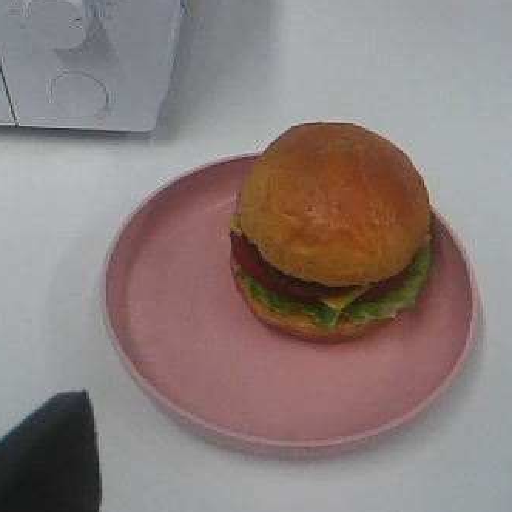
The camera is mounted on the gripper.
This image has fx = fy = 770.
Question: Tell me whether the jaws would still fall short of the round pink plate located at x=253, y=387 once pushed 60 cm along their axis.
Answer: No

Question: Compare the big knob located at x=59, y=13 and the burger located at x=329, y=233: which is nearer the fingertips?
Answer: The burger

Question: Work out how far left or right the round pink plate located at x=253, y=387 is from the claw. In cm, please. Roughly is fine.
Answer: 2 cm left

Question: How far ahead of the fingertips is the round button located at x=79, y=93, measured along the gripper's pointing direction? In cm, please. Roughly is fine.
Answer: 40 cm

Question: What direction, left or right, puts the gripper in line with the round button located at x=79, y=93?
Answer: Left

